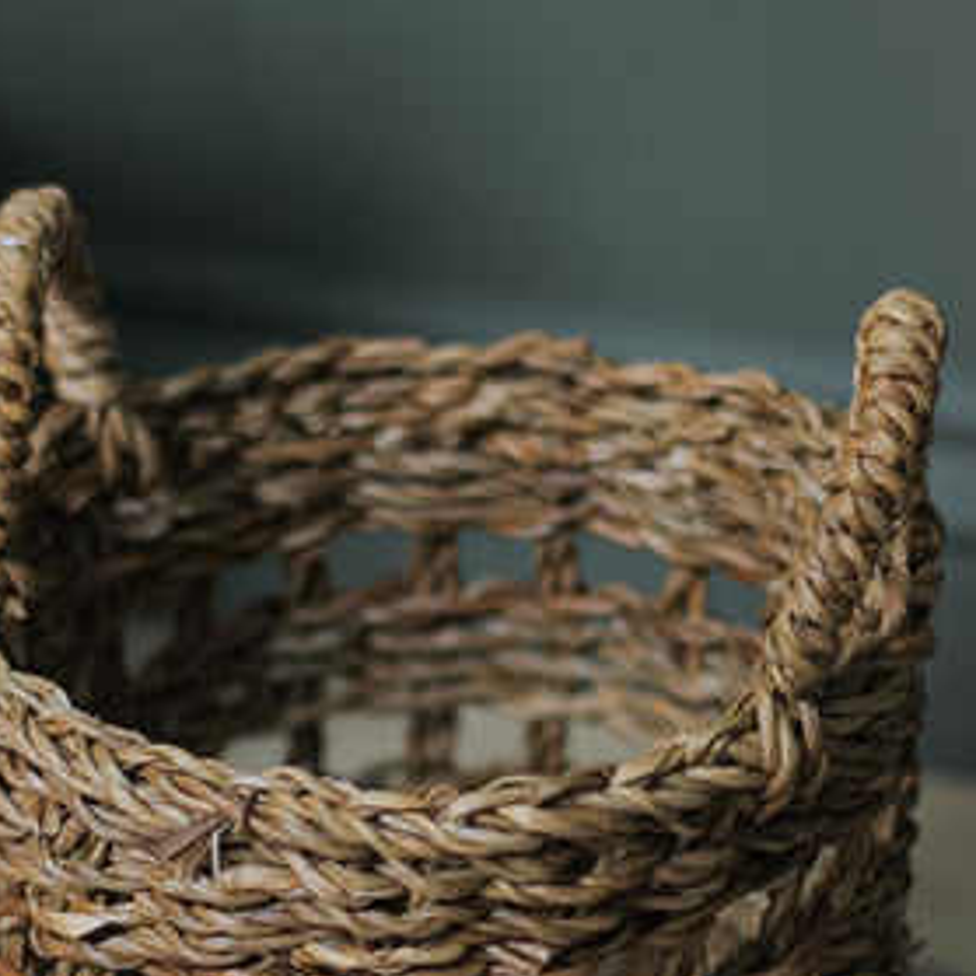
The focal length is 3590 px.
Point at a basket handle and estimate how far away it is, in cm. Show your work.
Location: (858, 494)
Edges: (788, 697), (925, 299)
Apparent span = √((925 - 788)² + (697 - 299)²) = 421 px
Actual span ≈ 10.1 cm
Depth = focal length × actual span / apparent span = 3590 × 10.1 / 421 = 86.1 cm
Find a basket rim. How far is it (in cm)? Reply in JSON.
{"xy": [418, 813], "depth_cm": 82.6}
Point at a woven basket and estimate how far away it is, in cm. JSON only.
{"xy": [432, 960], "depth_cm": 84.0}
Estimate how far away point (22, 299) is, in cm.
93.7
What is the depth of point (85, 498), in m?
1.036
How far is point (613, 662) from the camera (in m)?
1.108
